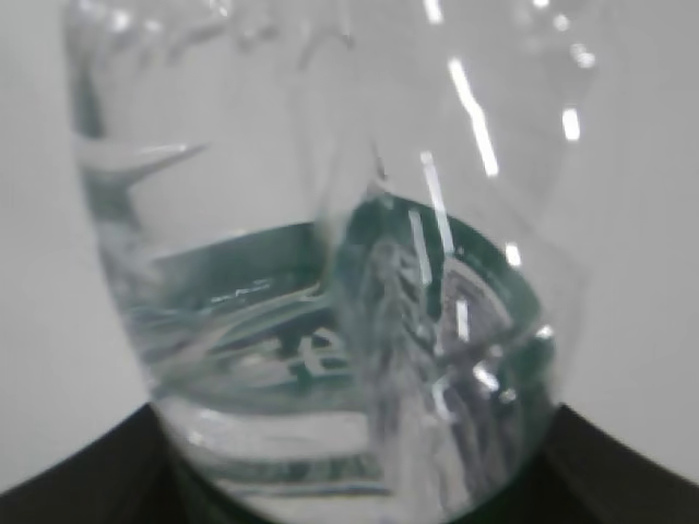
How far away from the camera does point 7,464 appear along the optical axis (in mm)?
228

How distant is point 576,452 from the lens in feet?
0.24

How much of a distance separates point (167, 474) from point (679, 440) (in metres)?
0.26

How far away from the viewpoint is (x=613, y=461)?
72 millimetres

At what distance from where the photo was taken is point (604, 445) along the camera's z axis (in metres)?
0.07

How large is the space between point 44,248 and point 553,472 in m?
0.24

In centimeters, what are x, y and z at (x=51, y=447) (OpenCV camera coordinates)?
(-13.2, 9.0, 23.8)

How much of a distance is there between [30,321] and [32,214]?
0.157 feet

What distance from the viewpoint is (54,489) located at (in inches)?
2.58

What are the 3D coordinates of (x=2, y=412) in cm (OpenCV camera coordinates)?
(-14.9, 7.3, 23.0)

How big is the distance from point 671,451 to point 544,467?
0.748ft

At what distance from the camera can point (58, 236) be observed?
244mm

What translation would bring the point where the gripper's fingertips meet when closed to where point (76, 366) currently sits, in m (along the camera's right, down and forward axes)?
(-0.122, 0.030, 0.120)

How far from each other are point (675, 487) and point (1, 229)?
0.875ft

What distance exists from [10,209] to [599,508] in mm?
262

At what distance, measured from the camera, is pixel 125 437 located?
0.08 meters

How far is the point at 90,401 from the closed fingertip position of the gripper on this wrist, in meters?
0.17

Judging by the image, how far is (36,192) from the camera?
0.799 feet

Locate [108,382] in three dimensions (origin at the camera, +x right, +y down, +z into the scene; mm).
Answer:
(-109, 63, 243)

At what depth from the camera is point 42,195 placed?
9.60 inches
